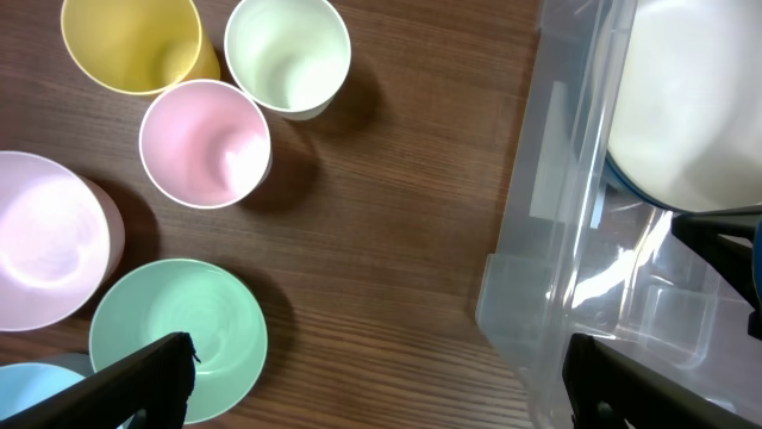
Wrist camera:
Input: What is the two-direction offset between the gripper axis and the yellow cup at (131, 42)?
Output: left 17.6 centimetres, up 6.3 centimetres
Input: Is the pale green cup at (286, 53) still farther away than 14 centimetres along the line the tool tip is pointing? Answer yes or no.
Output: yes
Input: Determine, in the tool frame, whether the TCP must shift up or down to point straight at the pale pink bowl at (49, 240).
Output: down
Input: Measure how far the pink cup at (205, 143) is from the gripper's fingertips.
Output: about 26.5 centimetres
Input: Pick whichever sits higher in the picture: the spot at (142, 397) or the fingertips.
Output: the fingertips
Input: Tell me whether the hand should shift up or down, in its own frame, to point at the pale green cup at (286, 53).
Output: up
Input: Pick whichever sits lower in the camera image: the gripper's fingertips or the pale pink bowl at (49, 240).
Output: the gripper's fingertips
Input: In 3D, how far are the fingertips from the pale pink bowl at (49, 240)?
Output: about 32.4 centimetres
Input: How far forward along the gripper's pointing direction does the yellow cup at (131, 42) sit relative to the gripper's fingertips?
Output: about 22.5 centimetres
